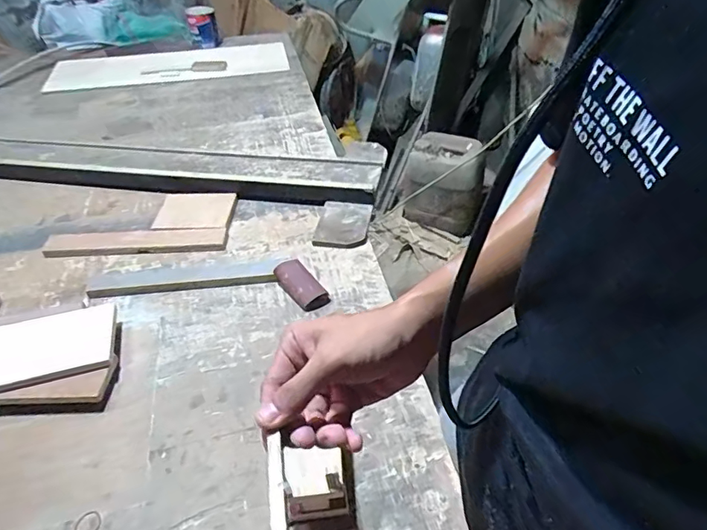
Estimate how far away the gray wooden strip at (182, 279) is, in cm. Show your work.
Endpoints: (86, 286), (274, 269)
Actual size ~ 36.1 cm
Apparent size = sqrt((274 - 86)**2 + (286 - 269)**2) = 189 px
Focal length ~ 480 px
Depth = focal length * actual size / apparent size = 480 * 36.1 / 189 = 91.7 cm
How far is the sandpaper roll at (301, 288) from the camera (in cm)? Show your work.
Endpoints: (280, 262), (321, 307)
Actual size ~ 11.2 cm
Apparent size = sqrt((321 - 280)**2 + (307 - 262)**2) = 61 px
Depth = focal length * actual size / apparent size = 480 * 11.2 / 61 = 88.1 cm
